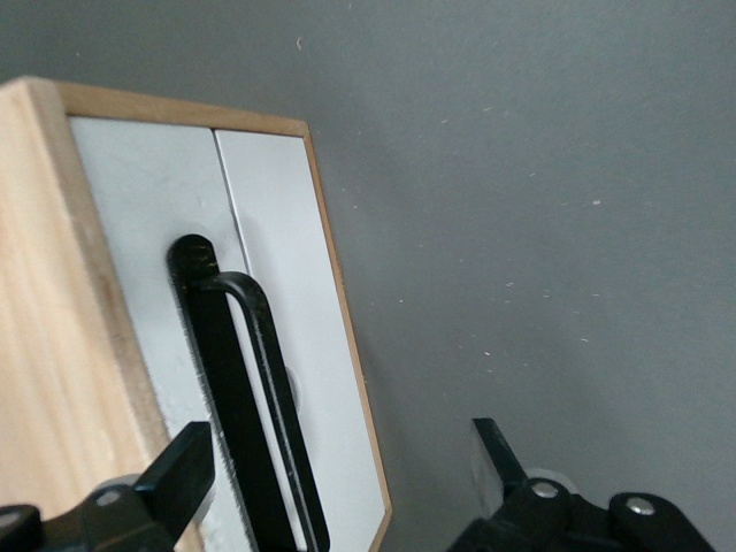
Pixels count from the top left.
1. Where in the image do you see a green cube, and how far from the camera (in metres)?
The camera can't see the green cube from here.
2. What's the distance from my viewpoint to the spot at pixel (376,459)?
Maybe 0.390 meters.
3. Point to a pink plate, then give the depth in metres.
I don't see the pink plate anywhere in the frame.
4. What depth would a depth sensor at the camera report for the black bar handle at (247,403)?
That's 0.230 meters.
